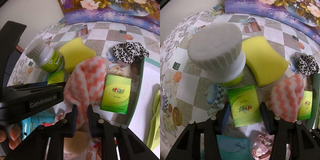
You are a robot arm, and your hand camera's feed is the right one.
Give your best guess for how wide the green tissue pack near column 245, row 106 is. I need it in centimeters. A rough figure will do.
4 cm.
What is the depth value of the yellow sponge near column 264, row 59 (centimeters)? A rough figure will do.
12 cm.
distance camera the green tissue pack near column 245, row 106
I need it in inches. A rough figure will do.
4 in.
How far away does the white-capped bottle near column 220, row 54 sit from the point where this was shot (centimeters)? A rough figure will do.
5 cm.
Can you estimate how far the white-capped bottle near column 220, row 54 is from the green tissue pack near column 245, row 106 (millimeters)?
87 mm.
